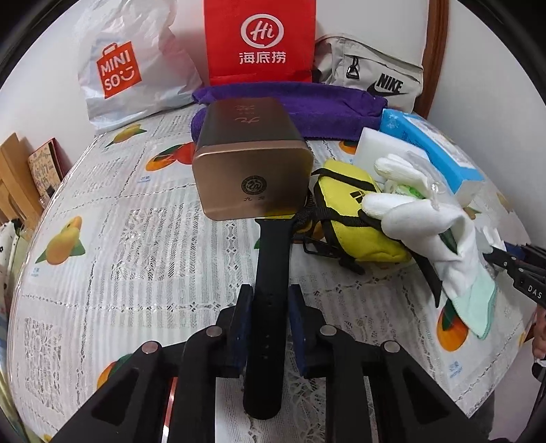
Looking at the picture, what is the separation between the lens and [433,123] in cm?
56.5

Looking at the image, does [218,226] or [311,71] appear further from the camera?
[311,71]

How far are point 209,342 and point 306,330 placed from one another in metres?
0.04

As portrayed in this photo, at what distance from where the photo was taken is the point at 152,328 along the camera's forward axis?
104 mm

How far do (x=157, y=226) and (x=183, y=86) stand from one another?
0.33m

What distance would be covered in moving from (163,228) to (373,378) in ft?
0.57

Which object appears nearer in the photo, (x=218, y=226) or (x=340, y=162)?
(x=218, y=226)

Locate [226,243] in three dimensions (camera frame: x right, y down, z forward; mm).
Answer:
(-34, 16, 152)

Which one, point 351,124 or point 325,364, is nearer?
point 325,364

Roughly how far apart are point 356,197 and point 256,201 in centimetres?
7.8

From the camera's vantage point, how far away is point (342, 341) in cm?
6.8

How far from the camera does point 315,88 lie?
0.39m

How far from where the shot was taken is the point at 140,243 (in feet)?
0.48

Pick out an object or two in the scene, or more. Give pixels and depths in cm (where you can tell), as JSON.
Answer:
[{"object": "green cuff", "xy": [477, 306]}, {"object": "purple towel", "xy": [307, 105], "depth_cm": 35.9}, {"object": "fruit-print tablecloth", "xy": [118, 239], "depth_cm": 14.7}, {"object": "bronze box", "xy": [251, 170], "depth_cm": 13.8}, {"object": "black strap", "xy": [270, 291], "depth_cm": 11.9}, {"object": "white Miniso bag", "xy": [129, 67]}]

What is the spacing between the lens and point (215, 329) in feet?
0.25

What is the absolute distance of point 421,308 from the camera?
0.395ft

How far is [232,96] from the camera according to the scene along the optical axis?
35.4cm

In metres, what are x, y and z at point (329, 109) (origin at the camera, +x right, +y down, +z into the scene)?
(0.109, -0.219, 0.358)
